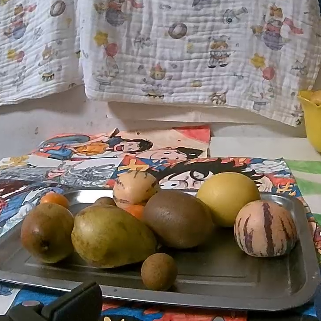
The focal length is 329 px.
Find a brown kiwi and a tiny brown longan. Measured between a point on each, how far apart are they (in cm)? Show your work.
Brown kiwi: pixel (178, 219), depth ≈ 27.8 cm
Tiny brown longan: pixel (159, 271), depth ≈ 23.2 cm
Difference in the image plane ≈ 3.7 cm
Depth difference = 27.8 - 23.2 = 4.6 cm
Total distance = sqrt(difference in the image plane^2 + depth difference^2) = sqrt(3.7^2 + 4.6^2) = 5.9 cm
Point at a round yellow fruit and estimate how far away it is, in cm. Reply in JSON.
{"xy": [229, 198], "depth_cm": 30.7}
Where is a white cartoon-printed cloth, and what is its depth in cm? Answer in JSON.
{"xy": [126, 11], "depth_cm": 53.7}
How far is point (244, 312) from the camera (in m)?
0.216
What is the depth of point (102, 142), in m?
0.653
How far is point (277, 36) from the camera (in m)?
0.546
